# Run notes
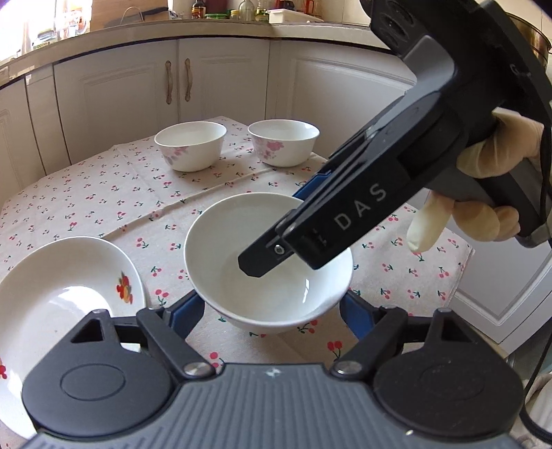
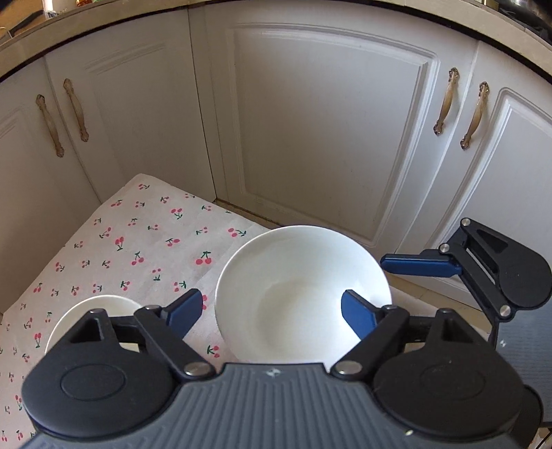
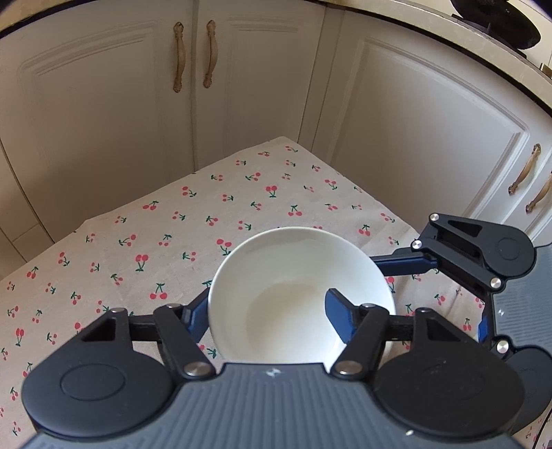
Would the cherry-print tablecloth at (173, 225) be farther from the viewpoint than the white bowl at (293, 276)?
Yes.
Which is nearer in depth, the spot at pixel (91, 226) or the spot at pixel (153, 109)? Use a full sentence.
Of the spot at pixel (153, 109) and the spot at pixel (91, 226), the one nearer the lens is the spot at pixel (91, 226).
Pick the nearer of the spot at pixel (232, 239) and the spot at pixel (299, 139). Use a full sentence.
Looking at the spot at pixel (232, 239) and the spot at pixel (299, 139), the camera sits closer to the spot at pixel (232, 239).
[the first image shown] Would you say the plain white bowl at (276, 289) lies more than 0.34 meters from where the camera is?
No.
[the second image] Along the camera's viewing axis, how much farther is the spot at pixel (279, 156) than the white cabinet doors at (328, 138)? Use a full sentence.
Relative to the camera, the spot at pixel (279, 156) is deeper than the white cabinet doors at (328, 138) by 0.112 meters.
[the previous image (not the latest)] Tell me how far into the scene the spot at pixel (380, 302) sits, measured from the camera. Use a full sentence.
The range from the camera to the spot at pixel (380, 302) is 0.139 meters.
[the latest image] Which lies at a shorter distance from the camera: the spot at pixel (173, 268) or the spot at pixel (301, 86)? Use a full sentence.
Of the spot at pixel (173, 268) and the spot at pixel (301, 86), nearest the camera position is the spot at pixel (173, 268).
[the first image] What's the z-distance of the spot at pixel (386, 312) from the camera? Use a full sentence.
Relative to the camera, the spot at pixel (386, 312) sits at a depth of 0.096 meters.
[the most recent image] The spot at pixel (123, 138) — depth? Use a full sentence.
The distance from the camera to the spot at pixel (123, 138) is 0.395 meters.
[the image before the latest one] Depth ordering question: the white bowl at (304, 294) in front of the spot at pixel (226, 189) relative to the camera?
Yes.
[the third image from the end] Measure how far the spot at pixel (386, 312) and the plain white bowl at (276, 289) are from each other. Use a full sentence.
The real-world distance between the spot at pixel (386, 312) and the plain white bowl at (276, 289) is approximately 0.087 meters.
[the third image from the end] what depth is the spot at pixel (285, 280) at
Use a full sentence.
From where the picture was taken, the spot at pixel (285, 280) is about 0.175 meters away.
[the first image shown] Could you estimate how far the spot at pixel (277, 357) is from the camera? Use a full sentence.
The depth at the spot at pixel (277, 357) is 0.169 meters.
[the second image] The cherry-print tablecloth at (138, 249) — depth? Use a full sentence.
In camera coordinates, the cherry-print tablecloth at (138, 249) has a depth of 0.239 meters.
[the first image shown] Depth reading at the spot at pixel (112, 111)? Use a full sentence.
The spot at pixel (112, 111) lies at roughly 0.568 meters from the camera.
